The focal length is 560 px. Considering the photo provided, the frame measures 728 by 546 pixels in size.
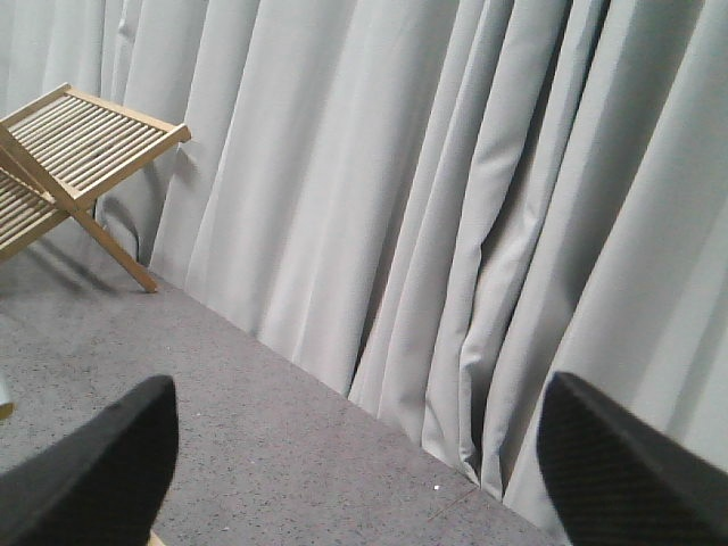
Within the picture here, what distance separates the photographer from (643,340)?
1.755 ft

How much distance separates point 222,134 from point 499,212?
0.500 metres

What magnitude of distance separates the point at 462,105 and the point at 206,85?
485mm

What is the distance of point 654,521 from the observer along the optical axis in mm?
78

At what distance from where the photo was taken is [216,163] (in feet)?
2.951

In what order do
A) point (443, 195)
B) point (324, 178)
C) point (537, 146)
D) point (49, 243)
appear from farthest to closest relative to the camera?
1. point (49, 243)
2. point (324, 178)
3. point (443, 195)
4. point (537, 146)

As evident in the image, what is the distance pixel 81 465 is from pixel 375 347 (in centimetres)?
62.9

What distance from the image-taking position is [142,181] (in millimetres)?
1001

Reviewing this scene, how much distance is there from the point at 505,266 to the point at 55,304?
0.615 m

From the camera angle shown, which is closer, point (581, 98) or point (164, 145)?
point (581, 98)

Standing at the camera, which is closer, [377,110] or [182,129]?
[377,110]

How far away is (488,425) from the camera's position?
0.598 metres

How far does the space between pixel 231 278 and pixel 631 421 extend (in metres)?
0.825

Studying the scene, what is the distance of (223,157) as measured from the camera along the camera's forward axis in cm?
86.7

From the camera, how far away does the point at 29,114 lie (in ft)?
3.337

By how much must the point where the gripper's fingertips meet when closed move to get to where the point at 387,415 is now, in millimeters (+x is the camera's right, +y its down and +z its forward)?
(23, 160, 573)

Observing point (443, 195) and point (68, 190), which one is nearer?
point (443, 195)

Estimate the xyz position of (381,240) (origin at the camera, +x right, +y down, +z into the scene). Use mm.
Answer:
(17, -26, 720)

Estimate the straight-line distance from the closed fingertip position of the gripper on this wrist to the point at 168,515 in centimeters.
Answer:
41.6

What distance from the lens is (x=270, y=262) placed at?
2.786ft

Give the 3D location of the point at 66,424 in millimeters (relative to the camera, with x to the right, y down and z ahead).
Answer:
(-287, 156, 536)

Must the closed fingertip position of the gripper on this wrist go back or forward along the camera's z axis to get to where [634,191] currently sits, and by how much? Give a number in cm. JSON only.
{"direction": "forward", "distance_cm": 39.6}

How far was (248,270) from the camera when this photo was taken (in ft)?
2.805

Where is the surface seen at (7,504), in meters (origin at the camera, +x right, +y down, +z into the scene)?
(-0.044, 0.030, 0.069)

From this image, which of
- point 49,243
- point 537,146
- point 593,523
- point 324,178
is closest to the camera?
point 593,523

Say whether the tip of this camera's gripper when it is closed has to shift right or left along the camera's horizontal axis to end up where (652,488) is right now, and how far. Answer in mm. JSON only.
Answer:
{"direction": "right", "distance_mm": 39}

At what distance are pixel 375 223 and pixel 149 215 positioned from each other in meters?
0.506
